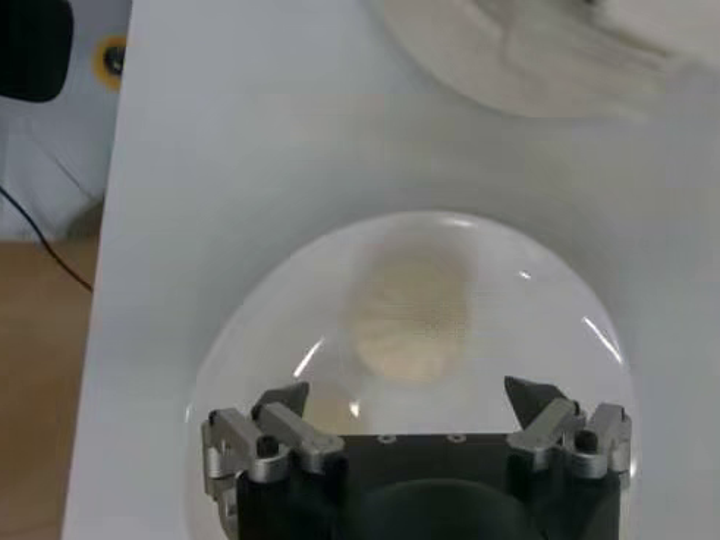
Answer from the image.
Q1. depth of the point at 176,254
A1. 307 millimetres

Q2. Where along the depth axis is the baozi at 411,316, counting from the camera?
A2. 325 millimetres

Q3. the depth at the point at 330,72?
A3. 326 millimetres

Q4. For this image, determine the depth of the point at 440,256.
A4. 323 millimetres

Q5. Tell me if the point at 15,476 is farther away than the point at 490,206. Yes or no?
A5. yes

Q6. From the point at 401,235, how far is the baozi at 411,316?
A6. 55 millimetres

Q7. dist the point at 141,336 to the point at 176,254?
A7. 54 millimetres

